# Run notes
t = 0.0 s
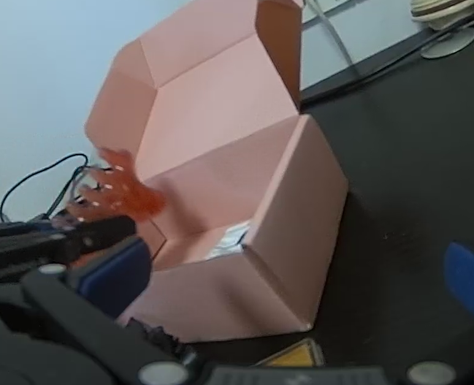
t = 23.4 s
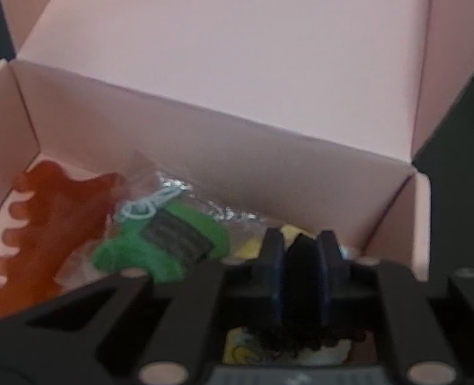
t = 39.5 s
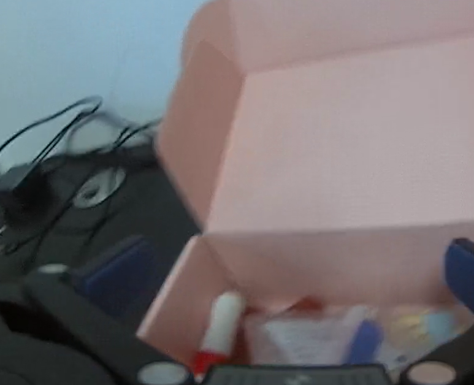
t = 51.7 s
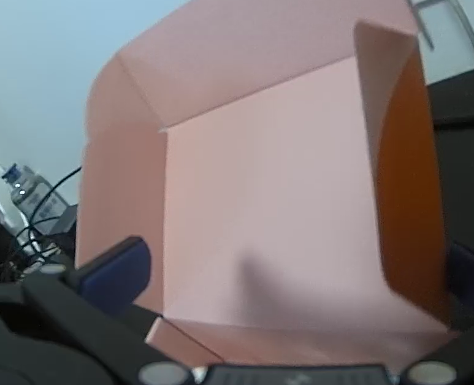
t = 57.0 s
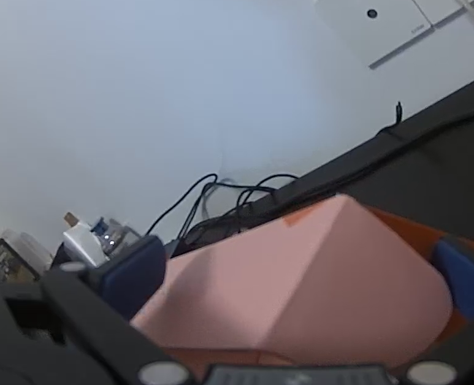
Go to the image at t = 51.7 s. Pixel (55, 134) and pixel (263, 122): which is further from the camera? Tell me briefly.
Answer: Probably pixel (55, 134).
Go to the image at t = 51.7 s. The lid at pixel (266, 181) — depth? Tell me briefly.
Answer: Looks like 18.7 cm.
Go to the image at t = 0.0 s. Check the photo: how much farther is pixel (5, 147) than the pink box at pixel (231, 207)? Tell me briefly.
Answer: It's 38.5 cm farther away.
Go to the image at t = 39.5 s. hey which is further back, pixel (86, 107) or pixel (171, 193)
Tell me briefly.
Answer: Pixel (86, 107), by depth.
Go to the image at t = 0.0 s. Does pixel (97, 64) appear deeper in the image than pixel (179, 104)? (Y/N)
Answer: Y.
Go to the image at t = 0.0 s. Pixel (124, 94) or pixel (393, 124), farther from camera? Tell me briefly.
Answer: That's pixel (124, 94).
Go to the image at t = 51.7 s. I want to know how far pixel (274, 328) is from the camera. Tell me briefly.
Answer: Maybe 17.8 cm.
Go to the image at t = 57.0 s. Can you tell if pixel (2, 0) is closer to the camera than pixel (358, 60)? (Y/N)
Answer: N.
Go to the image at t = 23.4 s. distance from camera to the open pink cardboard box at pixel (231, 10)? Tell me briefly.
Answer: The depth is 16.9 cm.
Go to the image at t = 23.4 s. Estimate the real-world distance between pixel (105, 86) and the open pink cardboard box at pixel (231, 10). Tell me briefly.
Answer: Close to 5.8 cm.
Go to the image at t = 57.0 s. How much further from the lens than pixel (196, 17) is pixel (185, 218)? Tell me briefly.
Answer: Around 25.3 cm, I think.
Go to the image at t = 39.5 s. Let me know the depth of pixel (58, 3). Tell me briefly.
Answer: 46.5 cm or so.
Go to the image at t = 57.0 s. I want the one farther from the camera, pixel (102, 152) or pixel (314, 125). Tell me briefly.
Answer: The more distant is pixel (102, 152).
